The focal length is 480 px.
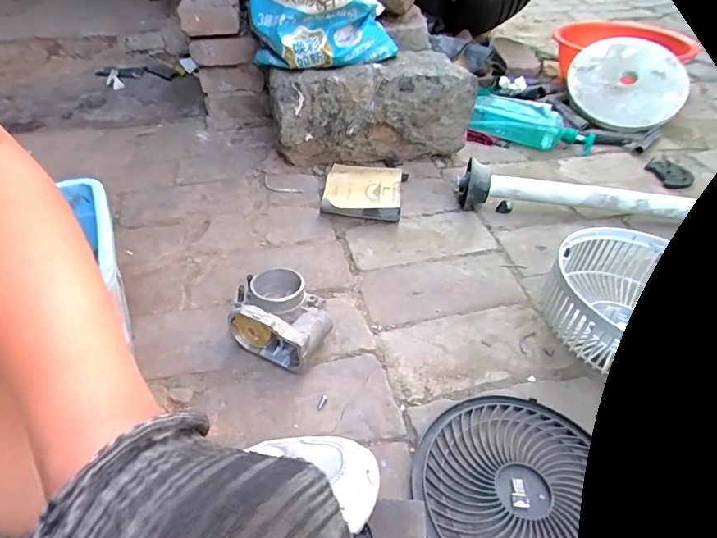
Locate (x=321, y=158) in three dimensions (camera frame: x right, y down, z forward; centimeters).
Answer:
(-7.3, -21.6, 93.3)

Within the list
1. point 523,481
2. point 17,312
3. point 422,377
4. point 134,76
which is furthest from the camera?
point 134,76

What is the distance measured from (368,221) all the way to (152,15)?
120.2 centimetres

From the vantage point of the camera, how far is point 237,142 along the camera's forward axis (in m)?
1.07

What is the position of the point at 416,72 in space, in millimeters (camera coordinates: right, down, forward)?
(104, -354, 861)

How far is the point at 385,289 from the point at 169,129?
0.72m

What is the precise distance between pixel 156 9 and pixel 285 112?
3.195ft

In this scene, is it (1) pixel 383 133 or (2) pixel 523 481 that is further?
(1) pixel 383 133

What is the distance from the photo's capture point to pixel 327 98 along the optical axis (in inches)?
33.48

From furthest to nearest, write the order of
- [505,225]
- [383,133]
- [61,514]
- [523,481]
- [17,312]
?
1. [383,133]
2. [505,225]
3. [523,481]
4. [17,312]
5. [61,514]

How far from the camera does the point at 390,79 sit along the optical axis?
854 millimetres

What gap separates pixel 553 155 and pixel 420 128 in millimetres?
298

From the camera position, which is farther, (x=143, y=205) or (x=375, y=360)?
(x=143, y=205)

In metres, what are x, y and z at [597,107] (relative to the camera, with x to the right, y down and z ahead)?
(0.527, -0.357, 1.056)

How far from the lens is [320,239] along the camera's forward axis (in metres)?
0.78

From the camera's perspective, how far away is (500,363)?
1.916 feet

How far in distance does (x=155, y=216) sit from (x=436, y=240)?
49.3 centimetres

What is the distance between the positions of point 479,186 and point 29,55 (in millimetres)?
1317

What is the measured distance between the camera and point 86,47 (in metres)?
1.34

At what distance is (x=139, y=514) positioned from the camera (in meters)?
0.15

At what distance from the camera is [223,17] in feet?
3.13

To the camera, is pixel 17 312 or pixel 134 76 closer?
pixel 17 312

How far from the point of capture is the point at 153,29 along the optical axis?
136.2 cm
